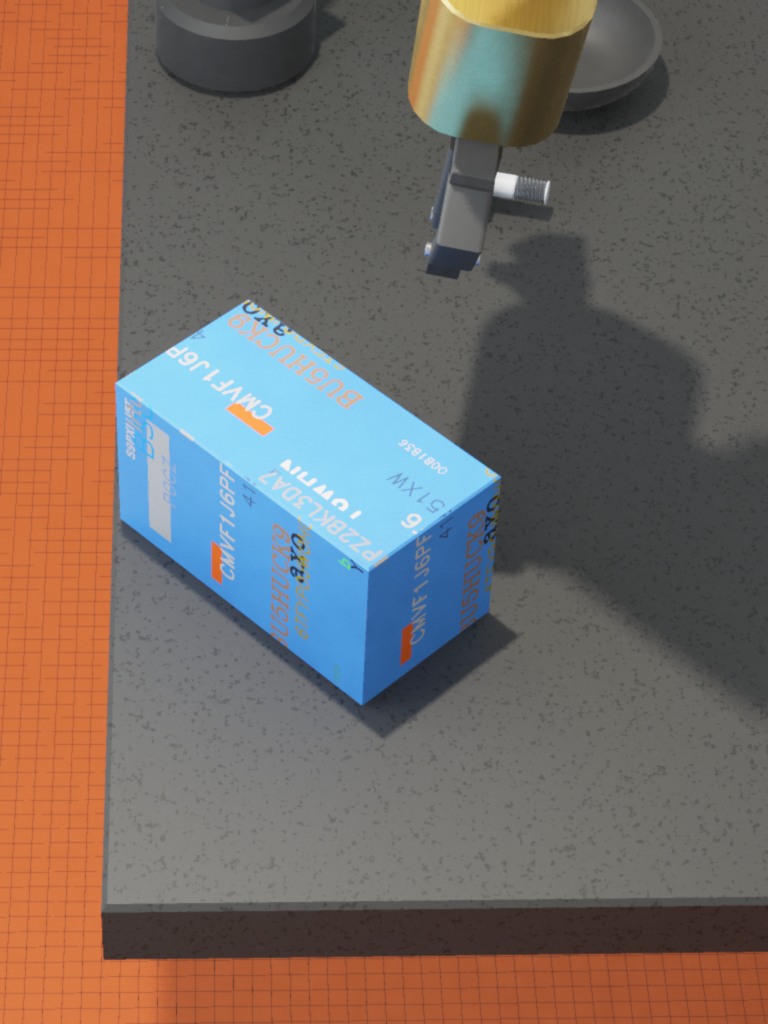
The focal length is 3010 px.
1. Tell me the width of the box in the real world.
93 millimeters
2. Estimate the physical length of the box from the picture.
147 millimeters
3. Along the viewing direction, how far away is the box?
1017 millimeters
